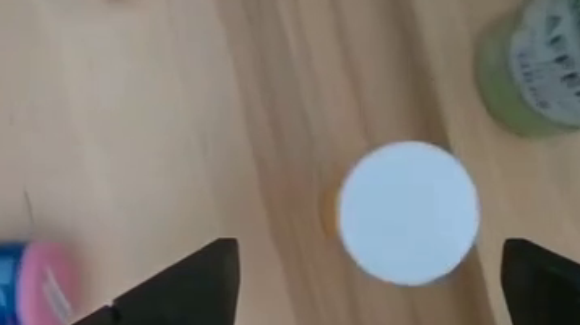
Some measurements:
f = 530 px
The distance between the lens and the white cap near (410, 212) is 15.9 cm.
From the look of it, the surface at (238, 186) is 22.0 cm from the camera.
From the look of it, the surface at (65, 115) is 21.7 cm from the camera.
From the viewpoint of this photo, the surface at (326, 312) is 21.9 cm away.
In terms of distance to the camera, between the surface at (376, 274) and the surface at (110, 164) the larger belongs to the surface at (110, 164).
